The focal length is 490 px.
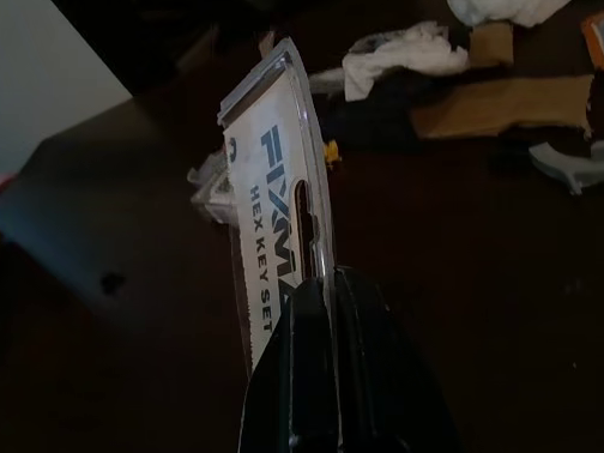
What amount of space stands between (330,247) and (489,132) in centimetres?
21.1

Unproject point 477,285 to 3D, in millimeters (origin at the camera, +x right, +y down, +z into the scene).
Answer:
(80, 27, 222)

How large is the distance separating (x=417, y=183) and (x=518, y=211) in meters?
0.064

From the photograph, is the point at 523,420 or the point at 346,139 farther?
the point at 346,139

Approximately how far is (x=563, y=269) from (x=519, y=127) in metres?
0.105

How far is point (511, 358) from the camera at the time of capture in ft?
0.632

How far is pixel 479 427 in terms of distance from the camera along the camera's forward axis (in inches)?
7.14

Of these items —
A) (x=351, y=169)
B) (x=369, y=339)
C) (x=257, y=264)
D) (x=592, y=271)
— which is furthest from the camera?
(x=351, y=169)

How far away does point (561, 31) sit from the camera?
322mm

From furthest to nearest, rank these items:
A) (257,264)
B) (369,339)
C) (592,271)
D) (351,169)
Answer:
(351,169) → (592,271) → (257,264) → (369,339)

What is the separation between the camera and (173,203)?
16.55 inches

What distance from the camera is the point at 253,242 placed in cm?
15.0

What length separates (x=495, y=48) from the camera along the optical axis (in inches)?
13.10

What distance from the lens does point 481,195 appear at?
25.8 cm

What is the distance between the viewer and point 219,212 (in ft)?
1.148

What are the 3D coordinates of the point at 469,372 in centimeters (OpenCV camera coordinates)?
(6.7, 5.8, 19.7)

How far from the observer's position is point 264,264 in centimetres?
14.3

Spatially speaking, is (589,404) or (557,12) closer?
(589,404)

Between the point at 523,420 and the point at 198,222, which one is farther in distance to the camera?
the point at 198,222

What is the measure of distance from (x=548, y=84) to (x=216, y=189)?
227mm

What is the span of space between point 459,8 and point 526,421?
0.317 metres

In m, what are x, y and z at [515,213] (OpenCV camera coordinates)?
(0.105, -0.006, 0.239)

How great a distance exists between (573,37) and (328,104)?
0.542 ft
